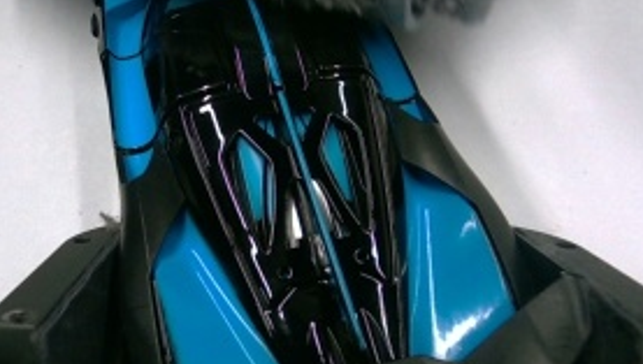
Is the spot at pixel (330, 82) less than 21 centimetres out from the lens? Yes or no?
Yes.
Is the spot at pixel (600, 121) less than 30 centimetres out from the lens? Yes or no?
Yes.
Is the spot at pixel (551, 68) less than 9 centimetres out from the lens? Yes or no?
No.
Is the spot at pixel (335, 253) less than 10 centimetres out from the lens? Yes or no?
Yes.
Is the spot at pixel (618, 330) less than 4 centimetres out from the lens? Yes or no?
No.
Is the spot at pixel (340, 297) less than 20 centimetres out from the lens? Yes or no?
Yes.
